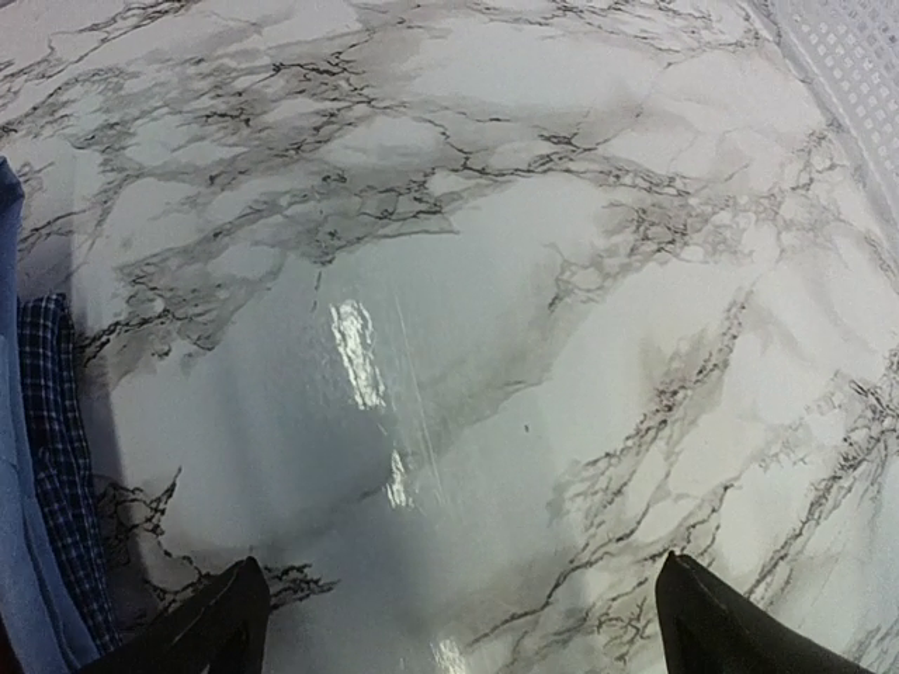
Laterally, the plaid cloth near [63, 476] lies away from the gripper tips by 109 mm to the left.
For the fingertips to be even with the plaid cloth near [63, 476], the arm must advance 9 mm.
In the gripper frame, the plaid cloth near [63, 476]'s up/down displacement from the approach line is 15 mm up.
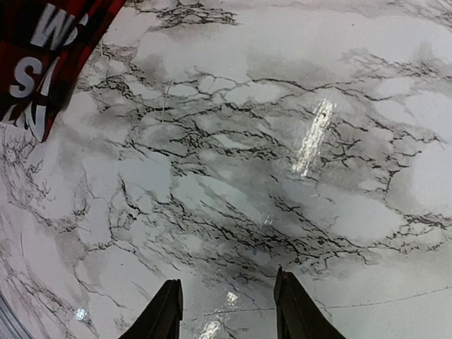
Laterally, the plaid cloth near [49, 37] lies away from the gripper tips by 141 mm to the left.
For the fingertips to be even with the plaid cloth, the arm must advance 118 mm.
In the gripper frame, the plaid cloth's up/down displacement from the approach line is 120 mm up.
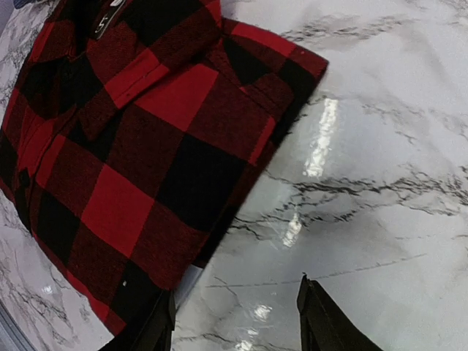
Laterally, the plaid cloth near [142, 131] lies away from the gripper tips by 46 mm to the left.
For the fingertips to be even with the plaid cloth near [142, 131], the arm must advance 63 mm.
In the gripper frame, the plaid cloth near [142, 131]'s up/down displacement from the approach line is 52 mm up.
